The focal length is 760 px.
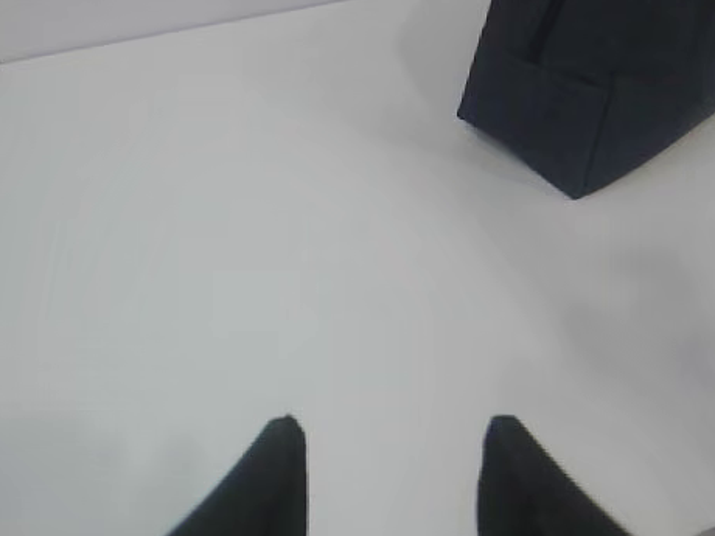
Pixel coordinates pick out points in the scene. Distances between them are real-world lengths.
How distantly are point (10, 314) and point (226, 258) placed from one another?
0.13m

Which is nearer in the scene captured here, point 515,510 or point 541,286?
point 515,510

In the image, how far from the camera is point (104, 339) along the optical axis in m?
0.44

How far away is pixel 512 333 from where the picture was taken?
0.42 metres

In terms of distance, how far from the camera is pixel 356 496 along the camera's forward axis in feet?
1.17

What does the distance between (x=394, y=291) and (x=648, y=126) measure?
180mm

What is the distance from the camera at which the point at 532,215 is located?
0.48 m

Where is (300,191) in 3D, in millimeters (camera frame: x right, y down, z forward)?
(-38, -51, 512)

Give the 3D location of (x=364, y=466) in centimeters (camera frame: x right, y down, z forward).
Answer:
(0.3, 9.6, 36.8)

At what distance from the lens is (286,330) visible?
1.412ft

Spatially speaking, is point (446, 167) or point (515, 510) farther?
point (446, 167)

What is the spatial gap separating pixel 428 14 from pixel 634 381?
0.40 metres

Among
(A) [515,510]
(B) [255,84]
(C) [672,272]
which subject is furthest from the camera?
(B) [255,84]

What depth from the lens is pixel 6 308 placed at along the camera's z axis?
1.503ft

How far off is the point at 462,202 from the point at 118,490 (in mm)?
264

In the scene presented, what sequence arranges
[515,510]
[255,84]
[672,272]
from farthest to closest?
[255,84]
[672,272]
[515,510]

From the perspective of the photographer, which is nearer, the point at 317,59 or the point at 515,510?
the point at 515,510

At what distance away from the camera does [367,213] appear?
0.49 m

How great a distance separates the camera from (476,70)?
48.5cm

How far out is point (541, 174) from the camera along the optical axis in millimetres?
495

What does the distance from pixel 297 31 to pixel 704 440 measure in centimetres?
46.2

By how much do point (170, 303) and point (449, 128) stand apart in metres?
0.23

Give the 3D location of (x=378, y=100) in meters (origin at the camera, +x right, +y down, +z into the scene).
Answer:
(0.016, -0.127, 0.579)
